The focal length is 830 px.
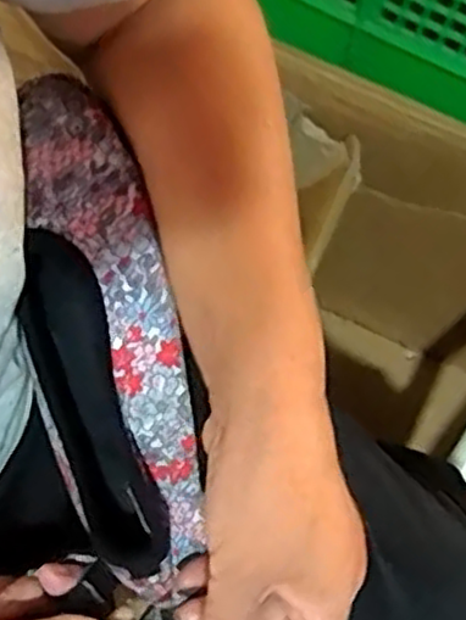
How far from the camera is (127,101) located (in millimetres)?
387

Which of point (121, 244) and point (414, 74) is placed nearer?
point (121, 244)

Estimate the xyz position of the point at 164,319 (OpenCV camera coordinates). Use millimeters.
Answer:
(-32, 5, 381)

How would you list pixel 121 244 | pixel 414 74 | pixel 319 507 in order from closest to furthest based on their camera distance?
pixel 319 507 < pixel 121 244 < pixel 414 74

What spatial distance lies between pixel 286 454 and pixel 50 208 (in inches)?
5.99

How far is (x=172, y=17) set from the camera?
37.8 cm

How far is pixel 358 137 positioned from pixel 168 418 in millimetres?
388

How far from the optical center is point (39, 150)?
0.380 metres

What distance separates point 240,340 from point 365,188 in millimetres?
437

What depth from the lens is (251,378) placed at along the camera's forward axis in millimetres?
327

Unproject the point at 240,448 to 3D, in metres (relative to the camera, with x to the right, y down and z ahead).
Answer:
(0.003, 0.055, 0.325)

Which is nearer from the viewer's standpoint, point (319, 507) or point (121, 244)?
point (319, 507)

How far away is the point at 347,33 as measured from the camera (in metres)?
0.712

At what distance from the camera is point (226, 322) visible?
0.349 meters

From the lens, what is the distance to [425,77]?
710 mm

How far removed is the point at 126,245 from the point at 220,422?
93mm

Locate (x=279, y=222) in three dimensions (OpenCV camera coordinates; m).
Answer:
(0.019, -0.035, 0.353)

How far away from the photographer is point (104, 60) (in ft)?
1.295

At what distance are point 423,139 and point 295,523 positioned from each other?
43.2cm

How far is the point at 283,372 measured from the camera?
329 millimetres

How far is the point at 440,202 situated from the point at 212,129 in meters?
0.404

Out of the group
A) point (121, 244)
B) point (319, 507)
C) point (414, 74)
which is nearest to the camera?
point (319, 507)
